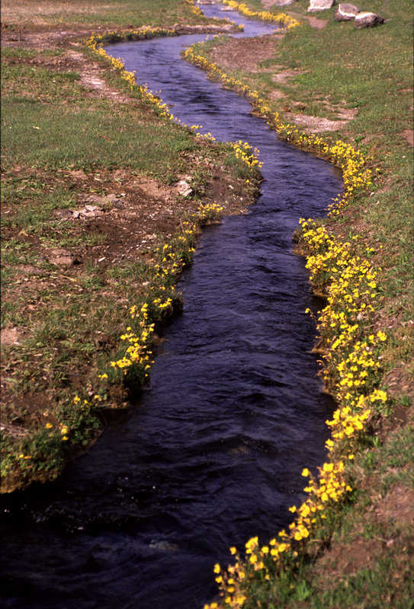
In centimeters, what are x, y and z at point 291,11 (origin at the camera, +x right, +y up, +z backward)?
(913, 3169, -5972)

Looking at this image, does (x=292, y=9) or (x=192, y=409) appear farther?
(x=292, y=9)

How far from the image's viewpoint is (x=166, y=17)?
56.6 meters

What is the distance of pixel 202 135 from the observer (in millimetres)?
22828

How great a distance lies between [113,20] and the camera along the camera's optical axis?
2032 inches

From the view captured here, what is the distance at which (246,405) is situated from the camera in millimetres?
8977

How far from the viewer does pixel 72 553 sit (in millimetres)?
6535

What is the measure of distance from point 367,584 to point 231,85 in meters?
31.2

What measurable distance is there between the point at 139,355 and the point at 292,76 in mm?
27817

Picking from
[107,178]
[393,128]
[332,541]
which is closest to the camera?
[332,541]

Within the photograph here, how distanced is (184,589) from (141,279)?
717cm

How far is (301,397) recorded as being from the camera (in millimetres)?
9297

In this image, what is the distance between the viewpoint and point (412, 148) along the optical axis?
65.0ft

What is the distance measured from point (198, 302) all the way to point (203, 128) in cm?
1426

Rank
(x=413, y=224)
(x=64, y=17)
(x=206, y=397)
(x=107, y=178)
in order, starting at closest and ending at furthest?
(x=206, y=397) → (x=413, y=224) → (x=107, y=178) → (x=64, y=17)

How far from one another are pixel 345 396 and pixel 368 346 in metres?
1.35

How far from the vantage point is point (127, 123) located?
2208 centimetres

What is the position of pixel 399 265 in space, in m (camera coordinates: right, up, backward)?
(4.12, 0.84, -11.82)

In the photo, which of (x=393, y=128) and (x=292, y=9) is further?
(x=292, y=9)

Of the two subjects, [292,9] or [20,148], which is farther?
[292,9]

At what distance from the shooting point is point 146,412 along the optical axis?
352 inches

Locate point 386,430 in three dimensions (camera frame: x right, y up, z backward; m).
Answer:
(2.48, -1.75, -7.66)

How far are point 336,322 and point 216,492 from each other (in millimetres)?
4783
